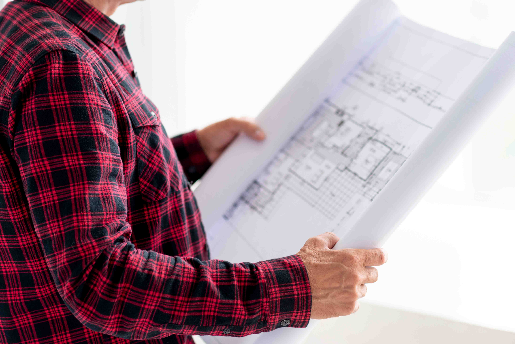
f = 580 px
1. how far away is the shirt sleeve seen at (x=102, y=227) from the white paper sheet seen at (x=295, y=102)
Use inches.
16.4
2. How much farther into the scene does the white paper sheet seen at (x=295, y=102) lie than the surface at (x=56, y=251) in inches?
12.3
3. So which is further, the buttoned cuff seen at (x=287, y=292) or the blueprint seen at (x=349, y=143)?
blueprint
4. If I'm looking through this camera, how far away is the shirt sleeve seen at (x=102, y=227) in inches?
25.8
